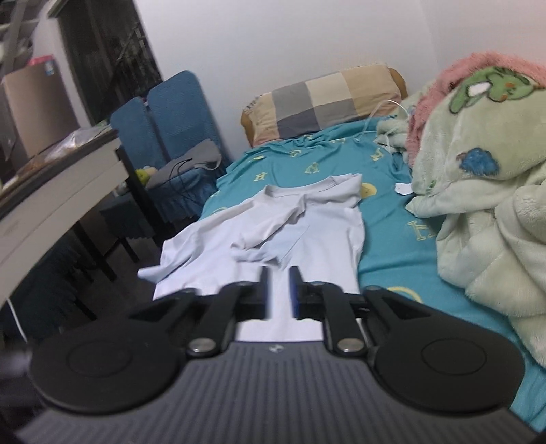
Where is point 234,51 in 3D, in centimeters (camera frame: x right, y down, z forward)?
(-23.7, -88.6, 118.4)

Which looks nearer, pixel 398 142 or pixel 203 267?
pixel 203 267

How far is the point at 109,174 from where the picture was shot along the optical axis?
0.762 meters

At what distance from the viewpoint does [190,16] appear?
1.078 metres

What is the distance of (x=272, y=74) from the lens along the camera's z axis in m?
1.224

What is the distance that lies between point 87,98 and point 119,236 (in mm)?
1274

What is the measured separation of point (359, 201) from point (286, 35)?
1.078 meters

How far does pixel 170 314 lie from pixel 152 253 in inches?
64.93

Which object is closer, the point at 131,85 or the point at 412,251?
the point at 412,251

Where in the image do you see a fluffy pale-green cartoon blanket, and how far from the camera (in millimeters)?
[478,178], 254 millimeters

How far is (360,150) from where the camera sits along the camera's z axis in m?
0.748

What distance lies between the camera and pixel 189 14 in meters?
1.071

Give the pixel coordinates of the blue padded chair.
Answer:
(171, 113)

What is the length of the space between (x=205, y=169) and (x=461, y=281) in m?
1.106

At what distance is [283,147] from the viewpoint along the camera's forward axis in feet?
3.171

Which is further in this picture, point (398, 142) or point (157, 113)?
point (157, 113)

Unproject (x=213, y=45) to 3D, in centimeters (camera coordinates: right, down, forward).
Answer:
(-35.8, -93.6, 117.6)

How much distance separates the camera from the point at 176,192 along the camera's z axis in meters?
1.173

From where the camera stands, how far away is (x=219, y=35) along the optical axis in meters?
1.137
